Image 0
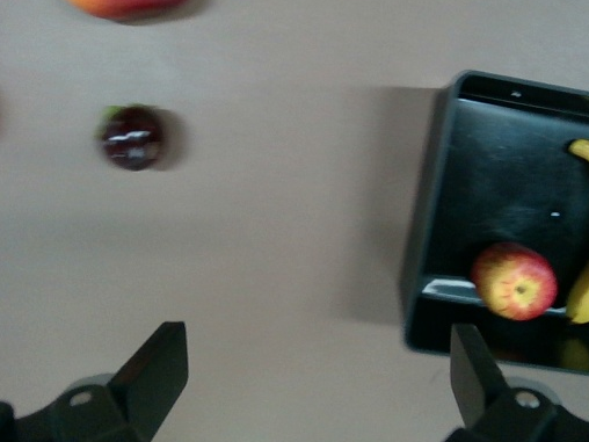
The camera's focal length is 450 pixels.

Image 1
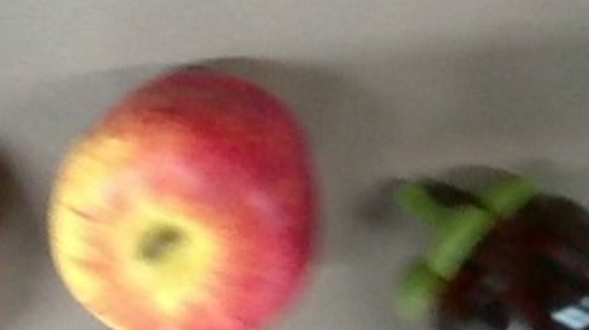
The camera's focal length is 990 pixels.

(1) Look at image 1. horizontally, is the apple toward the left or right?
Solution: Left.
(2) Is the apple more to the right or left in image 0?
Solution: Right.
